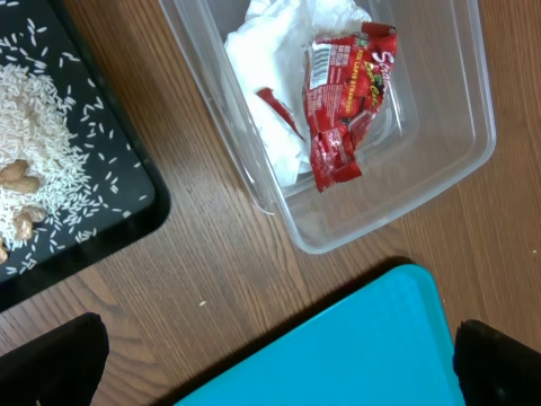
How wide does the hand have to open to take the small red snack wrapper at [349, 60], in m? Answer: roughly 0.061 meters
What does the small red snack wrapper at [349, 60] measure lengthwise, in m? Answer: roughly 0.120 meters
